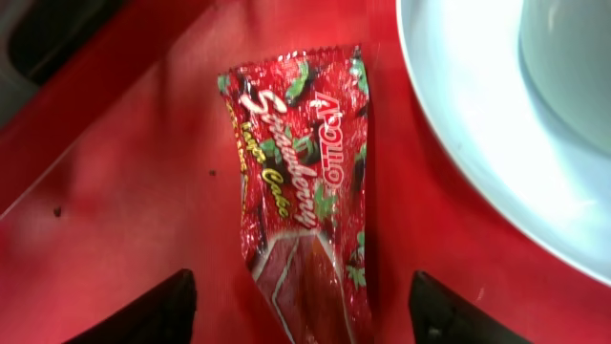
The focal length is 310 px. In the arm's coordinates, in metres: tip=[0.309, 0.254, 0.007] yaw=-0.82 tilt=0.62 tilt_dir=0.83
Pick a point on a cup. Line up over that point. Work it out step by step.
Cup: at (565, 25)
Going straight down, the gripper lands at: (303, 280)
Gap right in the image ≈ 0.092 m
Gap up in the image ≈ 0.088 m
Image right, in the arm's axes = (cos(yaw), sin(yaw)) = (cos(-0.82), sin(-0.82)) = (0.682, -0.731)
Image up, in the arm's axes = (-sin(yaw), cos(yaw)) = (0.731, 0.682)
Move = gap right × image right + gap up × image up = 0.092 × (0.682, -0.731) + 0.088 × (0.731, 0.682) = (0.127, -0.007) m
New position = tip + move = (0.309, 0.254) + (0.127, -0.007) = (0.436, 0.247) m
Distance to move = √(0.127² + (-0.007)²) = 0.127 m
Lined up before the move (within 0.02 m)? 0.127 ≥ 0.02, so no
